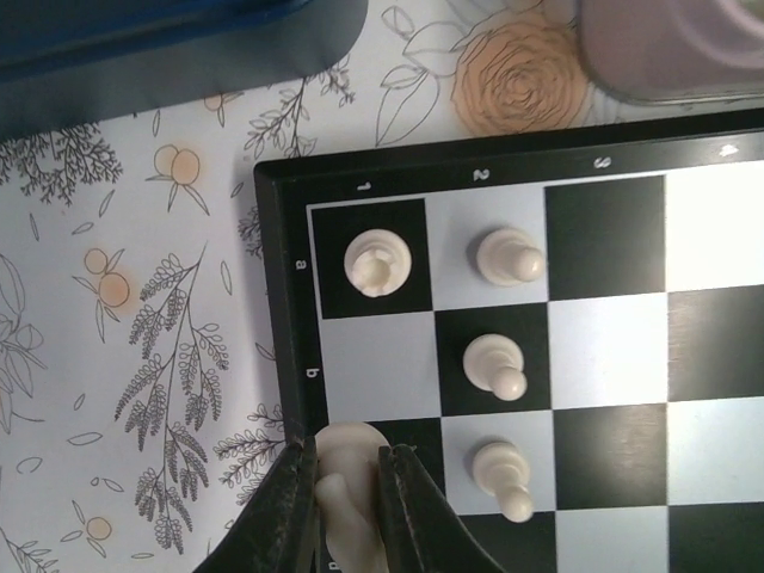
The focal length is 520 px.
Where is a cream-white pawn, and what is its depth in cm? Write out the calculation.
Pixel: (501, 472)
Edge pixels: (481, 448), (534, 510)
Size in pixels = √((534 - 481)² + (510 - 448)²) = 82 px
True size ≈ 2.1 cm
Depth = focal length × true size / size in pixels = 520 × 2.1 / 82 = 13.3 cm
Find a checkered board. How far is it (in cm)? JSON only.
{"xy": [671, 424], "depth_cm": 14.5}
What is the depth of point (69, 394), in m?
0.18
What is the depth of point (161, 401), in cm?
17.6
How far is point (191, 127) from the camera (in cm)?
16.0
